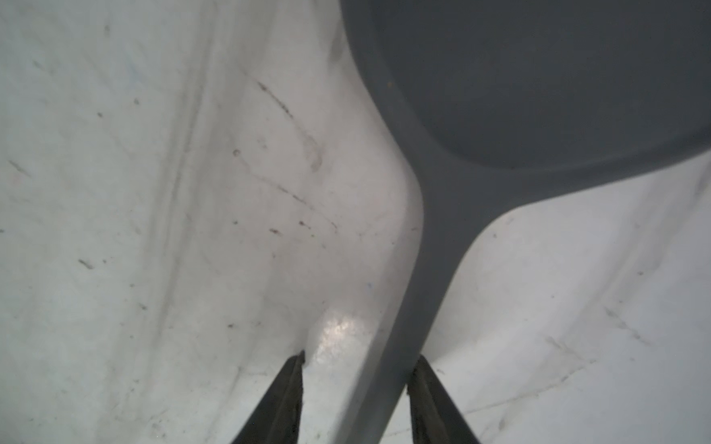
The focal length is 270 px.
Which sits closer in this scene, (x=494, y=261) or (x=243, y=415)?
(x=494, y=261)

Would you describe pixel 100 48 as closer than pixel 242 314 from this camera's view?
Yes

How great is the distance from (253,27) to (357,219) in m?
0.055

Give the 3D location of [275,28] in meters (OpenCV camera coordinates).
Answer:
(-0.020, -0.046, 0.068)

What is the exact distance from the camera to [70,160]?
81mm

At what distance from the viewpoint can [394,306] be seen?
0.093 metres

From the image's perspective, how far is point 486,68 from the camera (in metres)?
0.067

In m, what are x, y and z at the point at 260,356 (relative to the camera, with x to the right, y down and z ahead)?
(-0.035, 0.046, 0.102)

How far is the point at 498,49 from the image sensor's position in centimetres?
6.6

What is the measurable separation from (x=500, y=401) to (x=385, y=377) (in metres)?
0.046

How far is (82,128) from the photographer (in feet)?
0.254

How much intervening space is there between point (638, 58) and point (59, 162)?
16.0 cm

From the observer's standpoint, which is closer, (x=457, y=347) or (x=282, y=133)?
(x=282, y=133)

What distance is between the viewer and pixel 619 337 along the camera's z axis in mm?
94

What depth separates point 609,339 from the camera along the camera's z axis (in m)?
0.095

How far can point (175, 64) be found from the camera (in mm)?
71

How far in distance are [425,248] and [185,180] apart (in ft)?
0.249

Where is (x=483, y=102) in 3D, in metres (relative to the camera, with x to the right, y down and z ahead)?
(0.033, -0.029, 0.070)

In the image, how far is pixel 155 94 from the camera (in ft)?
0.243

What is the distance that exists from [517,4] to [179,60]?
86 mm

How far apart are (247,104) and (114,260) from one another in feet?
0.224
